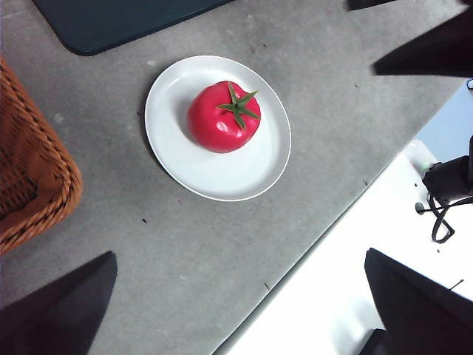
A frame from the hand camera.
### Image question: is the shallow white plate located at (240,174) up or down from the tomato located at (224,114)?
Down

### To get the tomato located at (224,114) over to the brown wicker basket located at (40,175), would it have to go right or left in the image?
Left

### The brown wicker basket located at (40,175) is fixed in place; which horizontal direction should the shallow white plate located at (240,174) be shifted to reach it?
Left

### relative to the brown wicker basket located at (40,175), is the tomato located at (224,114) down or up in the photo
Up

